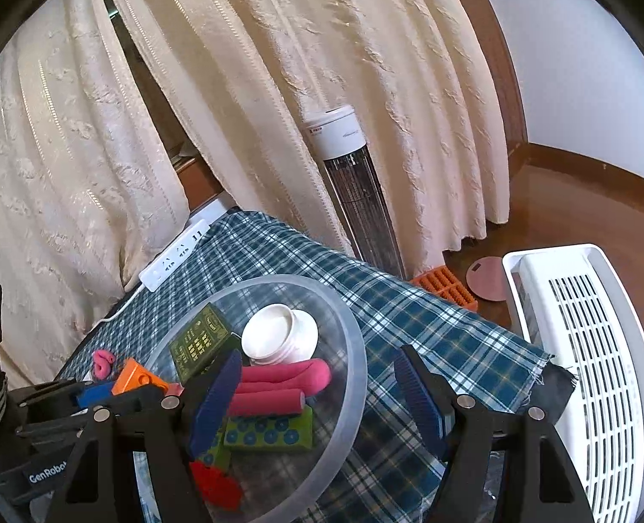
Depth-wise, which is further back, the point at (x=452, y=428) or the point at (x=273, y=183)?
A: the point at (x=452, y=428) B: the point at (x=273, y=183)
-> B
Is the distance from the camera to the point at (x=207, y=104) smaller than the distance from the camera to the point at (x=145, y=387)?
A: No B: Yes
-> A
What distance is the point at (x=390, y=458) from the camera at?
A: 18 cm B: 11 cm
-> B
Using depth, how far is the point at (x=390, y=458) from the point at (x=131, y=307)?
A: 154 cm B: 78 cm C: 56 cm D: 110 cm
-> C
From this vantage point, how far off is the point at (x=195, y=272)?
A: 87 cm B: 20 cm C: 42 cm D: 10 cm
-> C
